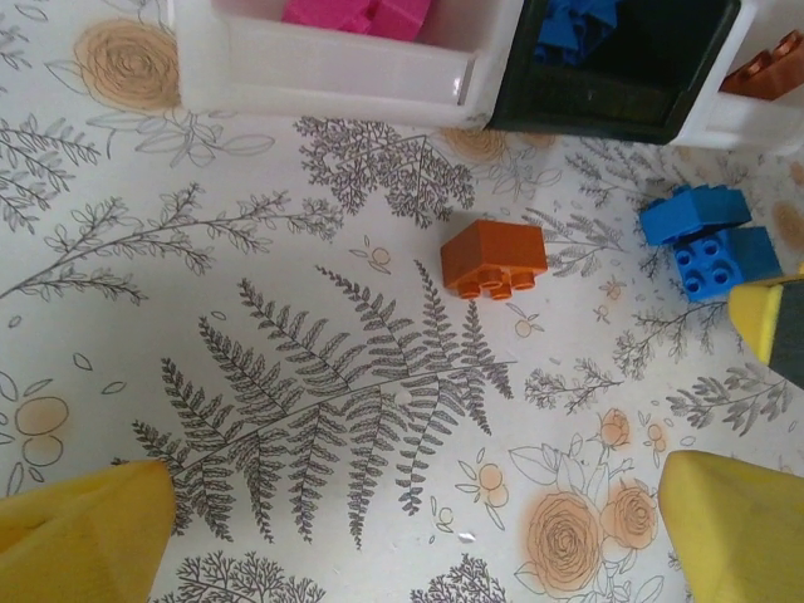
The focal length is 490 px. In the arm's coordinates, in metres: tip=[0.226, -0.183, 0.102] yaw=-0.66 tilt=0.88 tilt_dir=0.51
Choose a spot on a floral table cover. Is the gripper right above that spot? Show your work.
Floral table cover: at (228, 308)
Where the gripper would land: (307, 478)
Offset right in the picture ≈ -0.031 m
Offset up in the picture ≈ 0.057 m
Picture right, in the arm's axes = (cos(yaw), sin(yaw)) = (cos(-0.66), sin(-0.66)) = (0.790, -0.613)
Picture up, in the arm's axes = (-sin(yaw), cos(yaw)) = (0.613, 0.790)
Move = offset right × picture right + offset up × picture up = -0.031 × (0.790, -0.613) + 0.057 × (0.613, 0.790) = (0.010, 0.064) m
Goal = tip + move = (0.226, -0.183) + (0.010, 0.064) = (0.236, -0.119) m
Length of the move = √(0.010² + 0.064²) = 0.065 m
Lined up (within 0.02 m)? 0.065 ≥ 0.02, so no
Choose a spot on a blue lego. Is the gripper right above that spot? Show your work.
Blue lego: at (724, 260)
Where the gripper would land: (307, 478)
Offset right in the picture ≈ 0.206 m
Offset up in the picture ≈ 0.104 m
Picture right, in the arm's axes = (cos(yaw), sin(yaw)) = (cos(-0.66), sin(-0.66)) = (0.790, -0.613)
Picture up, in the arm's axes = (-sin(yaw), cos(yaw)) = (0.613, 0.790)
Move = offset right × picture right + offset up × picture up = 0.206 × (0.790, -0.613) + 0.104 × (0.613, 0.790) = (0.226, -0.044) m
Goal = tip + move = (0.226, -0.183) + (0.226, -0.044) = (0.452, -0.227) m
Length of the move = √(0.226² + (-0.044)²) = 0.230 m
Lined up (within 0.02 m)? 0.230 ≥ 0.02, so no
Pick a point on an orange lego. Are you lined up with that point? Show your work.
Orange lego: at (498, 258)
Where the gripper would land: (307, 478)
Offset right in the picture ≈ 0.061 m
Offset up in the picture ≈ 0.079 m
Picture right, in the arm's axes = (cos(yaw), sin(yaw)) = (cos(-0.66), sin(-0.66)) = (0.790, -0.613)
Picture up, in the arm's axes = (-sin(yaw), cos(yaw)) = (0.613, 0.790)
Move = offset right × picture right + offset up × picture up = 0.061 × (0.790, -0.613) + 0.079 × (0.613, 0.790) = (0.097, 0.025) m
Goal = tip + move = (0.226, -0.183) + (0.097, 0.025) = (0.323, -0.158) m
Length of the move = √(0.097² + 0.025²) = 0.100 m
Lined up (within 0.02 m)? 0.100 ≥ 0.02, so no
